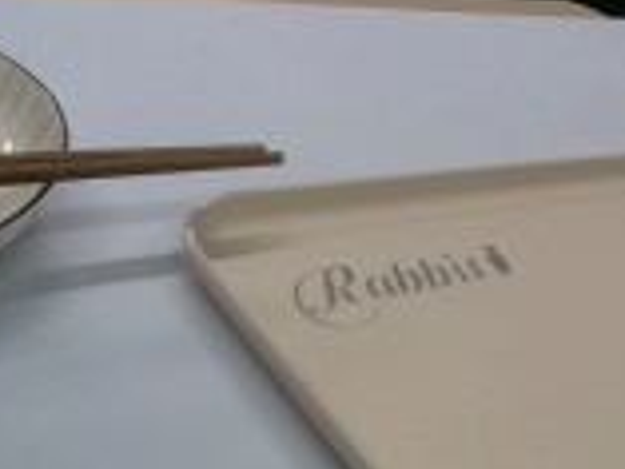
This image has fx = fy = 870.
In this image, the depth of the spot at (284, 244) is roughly 31 centimeters.
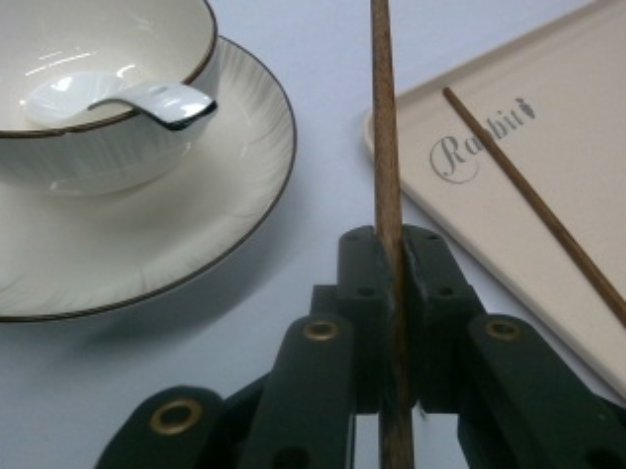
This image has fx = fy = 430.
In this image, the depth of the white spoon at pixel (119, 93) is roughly 15 centimeters.
